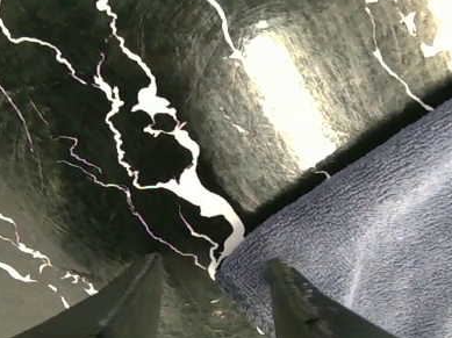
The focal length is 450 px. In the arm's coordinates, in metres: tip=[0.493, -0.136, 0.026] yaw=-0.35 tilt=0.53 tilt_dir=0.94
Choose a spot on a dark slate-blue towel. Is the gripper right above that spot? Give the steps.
Dark slate-blue towel: pixel (450, 236)
Going straight down, the gripper lands at: (210, 253)
Offset right in the image ≈ 0.089 m
Offset up in the image ≈ 0.003 m
Image right, in the arm's axes = (cos(yaw), sin(yaw)) = (cos(-0.35), sin(-0.35)) = (0.939, -0.343)
Image up, in the arm's axes = (-sin(yaw), cos(yaw)) = (0.343, 0.939)
Move = offset right × image right + offset up × image up = 0.089 × (0.939, -0.343) + 0.003 × (0.343, 0.939) = (0.085, -0.028) m
Goal = tip + move = (0.493, -0.136) + (0.085, -0.028) = (0.578, -0.164) m
Length of the move = √(0.085² + (-0.028)²) = 0.089 m
Lined up (within 0.02 m)? 0.089 ≥ 0.02, so no
